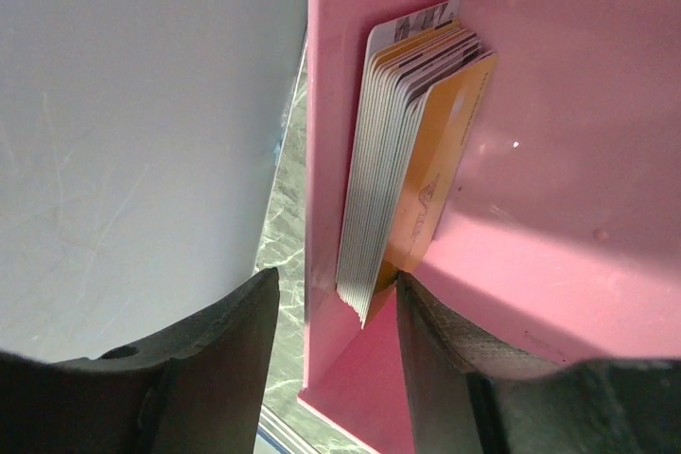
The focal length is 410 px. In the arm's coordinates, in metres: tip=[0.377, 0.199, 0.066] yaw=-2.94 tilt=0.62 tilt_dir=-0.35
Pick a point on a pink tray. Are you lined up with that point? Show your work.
Pink tray: at (589, 257)
Going straight down, the gripper lands at: (336, 277)
Error right in the picture ≈ 0.078 m
Error up in the picture ≈ 0.010 m
Picture right, in the arm's axes = (cos(yaw), sin(yaw)) = (cos(-2.94), sin(-2.94)) = (-0.980, -0.200)
Picture up, in the arm's axes = (-sin(yaw), cos(yaw)) = (0.200, -0.980)
Move = error right × picture right + error up × picture up = 0.078 × (-0.980, -0.200) + 0.010 × (0.200, -0.980) = (-0.074, -0.025) m
Target = tip + move = (0.377, 0.199) + (-0.074, -0.025) = (0.303, 0.174) m
Length of the move = √((-0.074)² + (-0.025)²) = 0.078 m
Lined up (within 0.02 m)? 0.078 ≥ 0.02, so no
